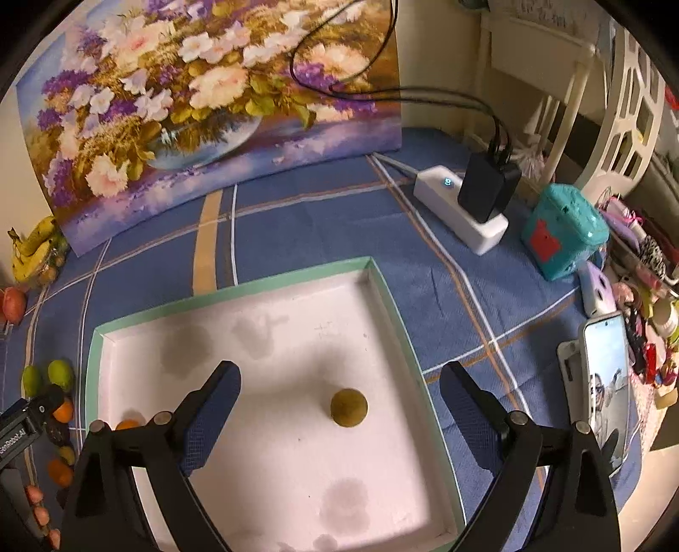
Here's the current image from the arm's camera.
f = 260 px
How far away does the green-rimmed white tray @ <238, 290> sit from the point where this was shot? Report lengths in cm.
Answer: 20.0 cm
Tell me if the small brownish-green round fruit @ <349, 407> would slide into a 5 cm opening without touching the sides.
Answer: yes
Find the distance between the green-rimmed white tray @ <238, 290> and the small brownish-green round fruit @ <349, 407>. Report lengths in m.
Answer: 0.124 m
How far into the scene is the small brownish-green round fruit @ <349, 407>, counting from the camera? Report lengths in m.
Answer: 0.153 m
